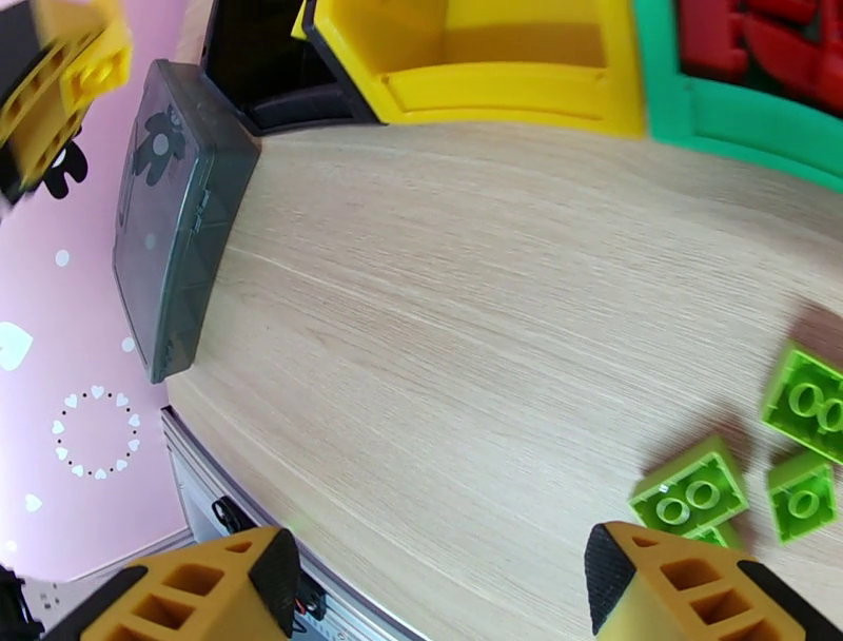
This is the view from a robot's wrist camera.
Question: If the gripper wants to line up with the green lego @ (698, 490), which way should it move laterally?
Answer: right

Question: With respect to the image's vertical axis, is the yellow bin @ (428, 52) displaced down or up from the green lego @ (698, 490)?
Answer: up

Question: Determine if the green lego @ (698, 490) sits right or left of the yellow bin @ (428, 52) in the picture.
Answer: right

